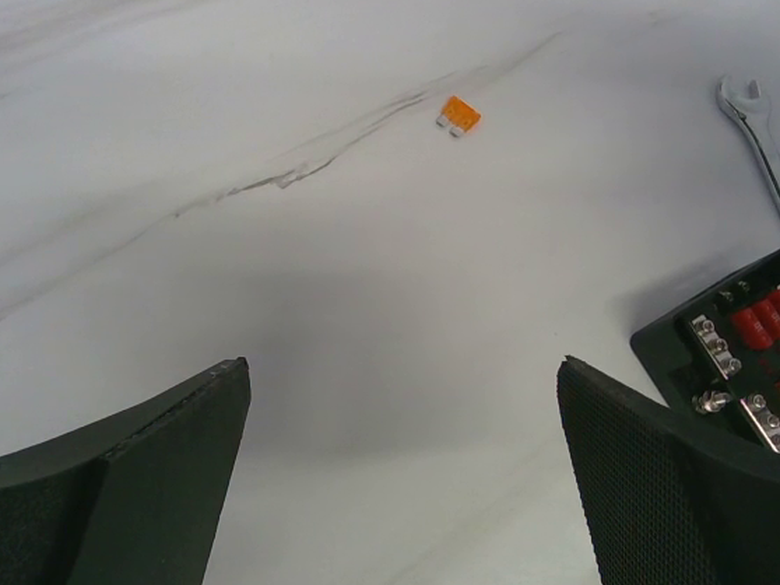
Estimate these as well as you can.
Measured from the fingertips, the thin orange fuse at pixel (460, 116) is 7 inches away.
The distance from the fingertips to the silver wrench at pixel (748, 108) is 12 inches.
